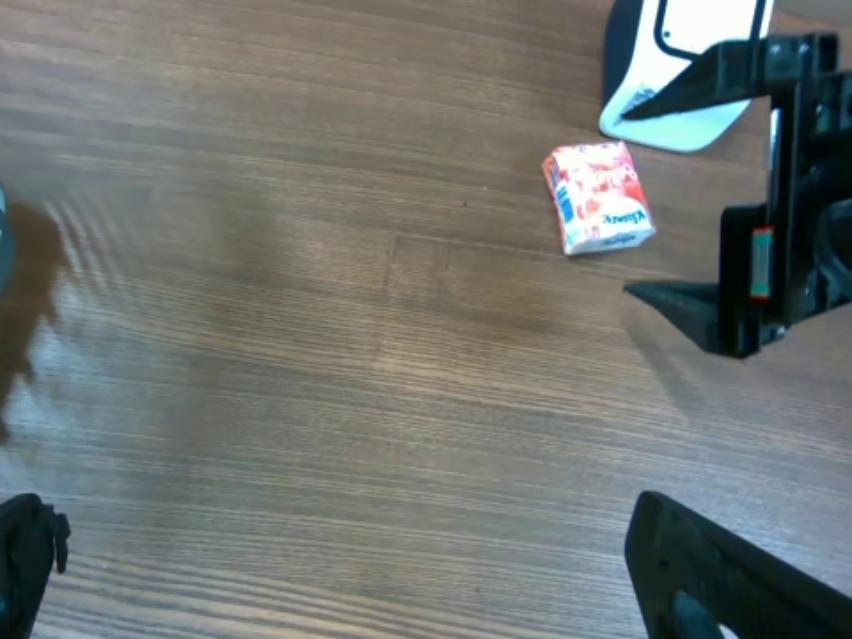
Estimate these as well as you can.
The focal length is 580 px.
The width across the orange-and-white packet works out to 54 mm.
